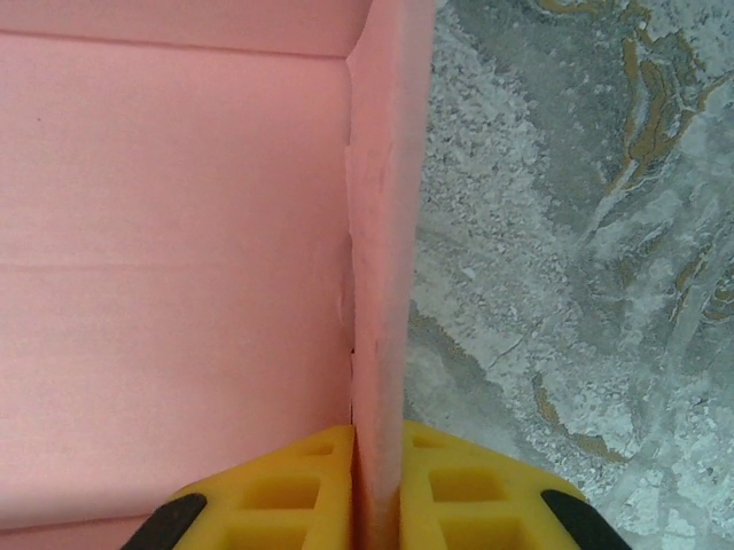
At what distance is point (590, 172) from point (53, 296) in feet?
0.395

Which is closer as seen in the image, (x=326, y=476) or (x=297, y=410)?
(x=326, y=476)

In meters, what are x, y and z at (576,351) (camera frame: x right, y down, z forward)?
(0.053, 0.019, 0.113)

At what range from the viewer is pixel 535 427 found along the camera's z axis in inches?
4.52

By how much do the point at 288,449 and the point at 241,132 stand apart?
0.202 feet

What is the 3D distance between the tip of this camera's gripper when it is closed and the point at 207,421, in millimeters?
37

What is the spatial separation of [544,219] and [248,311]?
71mm

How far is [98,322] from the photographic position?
0.092 metres

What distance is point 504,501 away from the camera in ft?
0.207

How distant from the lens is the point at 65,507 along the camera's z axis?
0.098m

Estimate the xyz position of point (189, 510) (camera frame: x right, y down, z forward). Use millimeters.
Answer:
(-25, 32, 61)

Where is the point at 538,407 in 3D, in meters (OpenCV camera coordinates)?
(0.043, 0.034, 0.114)

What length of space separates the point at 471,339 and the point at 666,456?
70 millimetres

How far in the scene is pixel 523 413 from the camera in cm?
11.4

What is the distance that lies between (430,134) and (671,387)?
94 millimetres

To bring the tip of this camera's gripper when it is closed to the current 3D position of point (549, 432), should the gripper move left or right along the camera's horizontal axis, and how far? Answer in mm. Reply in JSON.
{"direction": "right", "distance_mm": 46}

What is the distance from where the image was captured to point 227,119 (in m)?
0.089

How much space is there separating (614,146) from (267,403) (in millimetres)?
100

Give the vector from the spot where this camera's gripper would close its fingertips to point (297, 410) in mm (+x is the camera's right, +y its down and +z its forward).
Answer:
(-17, -5, 7)

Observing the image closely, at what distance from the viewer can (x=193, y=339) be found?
95 millimetres

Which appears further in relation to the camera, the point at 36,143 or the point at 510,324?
the point at 510,324

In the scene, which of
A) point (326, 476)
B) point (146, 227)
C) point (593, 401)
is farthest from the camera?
point (593, 401)

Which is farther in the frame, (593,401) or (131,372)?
(593,401)

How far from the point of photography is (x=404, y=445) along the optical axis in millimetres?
79

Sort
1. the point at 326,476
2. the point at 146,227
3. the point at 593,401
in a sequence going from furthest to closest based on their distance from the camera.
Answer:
the point at 593,401 → the point at 146,227 → the point at 326,476

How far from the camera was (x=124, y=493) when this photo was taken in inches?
3.90

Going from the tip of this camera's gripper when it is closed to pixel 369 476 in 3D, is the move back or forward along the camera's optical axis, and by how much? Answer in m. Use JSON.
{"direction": "back", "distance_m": 0.028}
